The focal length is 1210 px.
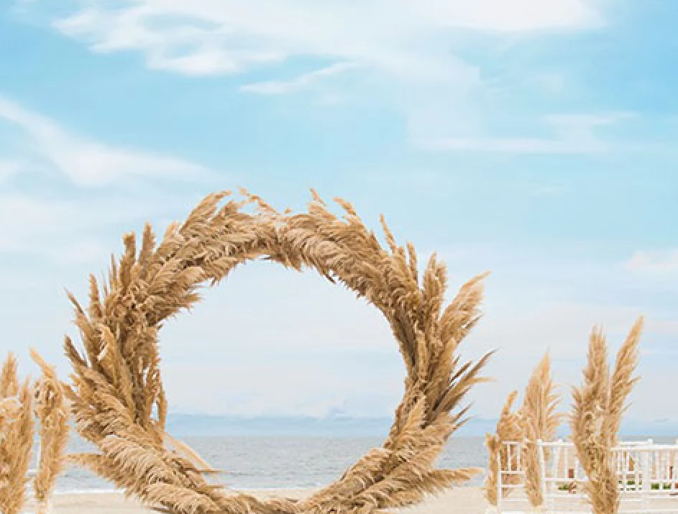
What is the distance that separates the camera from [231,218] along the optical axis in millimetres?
12427

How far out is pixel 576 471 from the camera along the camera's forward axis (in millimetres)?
8341

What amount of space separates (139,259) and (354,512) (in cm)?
334

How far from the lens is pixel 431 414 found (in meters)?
12.0

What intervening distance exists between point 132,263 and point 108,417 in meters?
1.57

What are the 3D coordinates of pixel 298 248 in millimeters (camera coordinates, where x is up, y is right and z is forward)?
(80, -413, 12410)

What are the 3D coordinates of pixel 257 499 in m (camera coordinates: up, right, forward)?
(-2.46, -0.83, 12.05)

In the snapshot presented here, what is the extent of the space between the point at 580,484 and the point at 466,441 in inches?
2699

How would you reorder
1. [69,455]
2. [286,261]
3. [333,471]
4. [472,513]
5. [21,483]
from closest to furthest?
[21,483], [69,455], [286,261], [472,513], [333,471]

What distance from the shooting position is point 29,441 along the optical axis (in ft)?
22.7

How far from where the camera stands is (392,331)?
487 inches

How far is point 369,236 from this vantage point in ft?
40.3

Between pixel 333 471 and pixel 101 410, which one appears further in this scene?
pixel 333 471

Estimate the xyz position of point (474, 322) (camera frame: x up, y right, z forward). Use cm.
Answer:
(-66, 134, 1202)

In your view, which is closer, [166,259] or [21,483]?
[21,483]

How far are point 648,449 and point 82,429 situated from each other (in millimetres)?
7268

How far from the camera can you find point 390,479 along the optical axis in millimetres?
11776

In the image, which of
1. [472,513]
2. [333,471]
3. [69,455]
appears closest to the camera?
[69,455]

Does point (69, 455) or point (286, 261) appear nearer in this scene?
point (69, 455)

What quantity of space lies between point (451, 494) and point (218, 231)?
1539 centimetres

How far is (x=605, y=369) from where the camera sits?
5726 mm

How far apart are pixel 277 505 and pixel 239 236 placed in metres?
2.74

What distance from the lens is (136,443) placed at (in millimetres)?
11653
